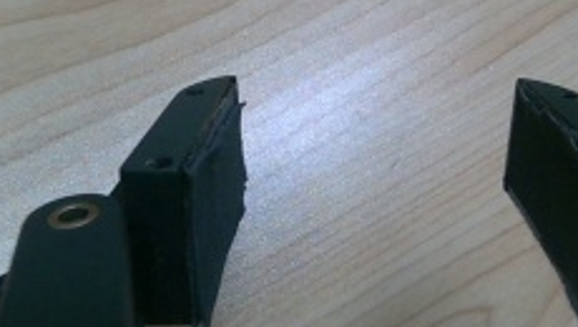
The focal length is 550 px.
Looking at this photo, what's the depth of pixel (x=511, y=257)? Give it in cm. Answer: 14 cm
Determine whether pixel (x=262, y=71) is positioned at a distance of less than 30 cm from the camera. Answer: yes
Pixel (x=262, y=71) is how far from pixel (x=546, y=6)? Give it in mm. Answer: 110 mm
